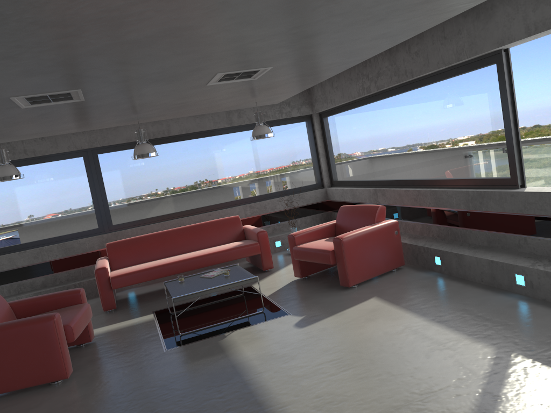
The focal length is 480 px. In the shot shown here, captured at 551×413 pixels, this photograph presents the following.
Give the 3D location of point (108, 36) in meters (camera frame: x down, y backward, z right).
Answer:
(-1.01, -2.83, -0.99)

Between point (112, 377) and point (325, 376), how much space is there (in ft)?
6.85

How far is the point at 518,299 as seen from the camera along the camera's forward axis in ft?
15.2

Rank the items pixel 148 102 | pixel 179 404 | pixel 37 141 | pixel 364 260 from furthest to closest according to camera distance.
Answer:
pixel 37 141 > pixel 364 260 > pixel 148 102 > pixel 179 404

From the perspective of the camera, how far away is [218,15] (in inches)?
110

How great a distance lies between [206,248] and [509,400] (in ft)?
18.3

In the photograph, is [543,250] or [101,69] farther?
[543,250]

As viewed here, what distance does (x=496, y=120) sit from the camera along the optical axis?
534cm

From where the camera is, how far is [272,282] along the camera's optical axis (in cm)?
687

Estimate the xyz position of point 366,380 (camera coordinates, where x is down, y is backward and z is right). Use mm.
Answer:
(1311, -3595, 683)

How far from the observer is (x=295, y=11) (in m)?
2.97

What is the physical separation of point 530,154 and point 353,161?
287cm

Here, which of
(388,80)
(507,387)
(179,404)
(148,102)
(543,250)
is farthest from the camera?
(388,80)

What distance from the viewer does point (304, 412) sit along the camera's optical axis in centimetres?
331

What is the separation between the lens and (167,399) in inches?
152

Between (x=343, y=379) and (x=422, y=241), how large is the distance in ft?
10.7

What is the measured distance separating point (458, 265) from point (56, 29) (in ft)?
15.6

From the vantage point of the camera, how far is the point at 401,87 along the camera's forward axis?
677cm

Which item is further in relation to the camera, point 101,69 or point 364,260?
point 364,260

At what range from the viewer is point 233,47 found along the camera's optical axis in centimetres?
363

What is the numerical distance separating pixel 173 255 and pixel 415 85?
449cm

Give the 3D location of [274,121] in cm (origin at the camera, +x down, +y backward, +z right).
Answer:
(-164, -923, -2)
